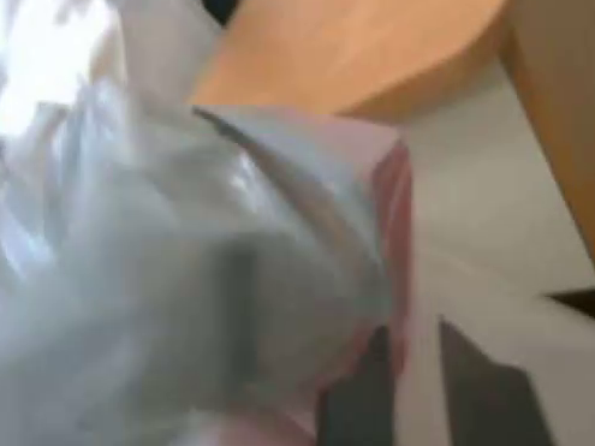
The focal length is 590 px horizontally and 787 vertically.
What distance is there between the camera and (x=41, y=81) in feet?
2.09

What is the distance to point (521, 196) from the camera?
13.24 inches

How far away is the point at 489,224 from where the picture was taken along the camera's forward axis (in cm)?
36.2

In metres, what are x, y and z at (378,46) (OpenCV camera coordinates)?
(0.048, -0.076, 0.344)

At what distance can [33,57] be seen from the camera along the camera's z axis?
0.66 meters

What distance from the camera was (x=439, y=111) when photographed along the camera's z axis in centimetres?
32.5

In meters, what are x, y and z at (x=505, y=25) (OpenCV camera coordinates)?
(0.098, -0.069, 0.271)

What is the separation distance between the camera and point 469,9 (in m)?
0.29

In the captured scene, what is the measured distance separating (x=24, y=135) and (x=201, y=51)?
0.22 m

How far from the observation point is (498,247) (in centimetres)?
37.0

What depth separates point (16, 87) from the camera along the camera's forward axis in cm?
65.7

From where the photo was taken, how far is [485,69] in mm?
294

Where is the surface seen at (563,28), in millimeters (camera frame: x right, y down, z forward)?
(147, -81, 314)
